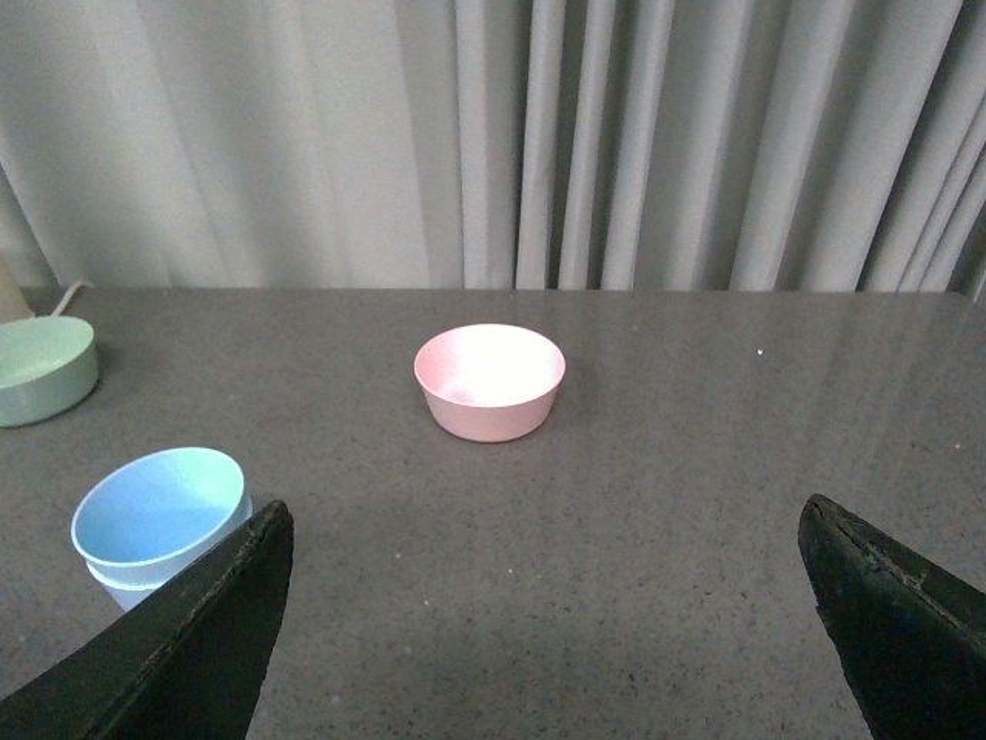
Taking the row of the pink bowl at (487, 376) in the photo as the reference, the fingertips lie below it.
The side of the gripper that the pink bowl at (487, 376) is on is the left.
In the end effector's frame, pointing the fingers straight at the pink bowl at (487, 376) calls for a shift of 1cm to the left and 20cm down.
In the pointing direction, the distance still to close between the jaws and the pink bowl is 39cm.
